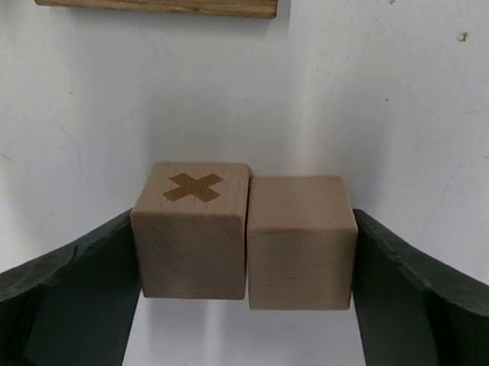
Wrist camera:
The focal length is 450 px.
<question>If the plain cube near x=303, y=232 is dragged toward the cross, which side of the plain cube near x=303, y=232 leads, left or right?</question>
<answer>left</answer>
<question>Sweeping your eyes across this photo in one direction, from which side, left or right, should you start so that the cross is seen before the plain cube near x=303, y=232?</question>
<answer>left</answer>
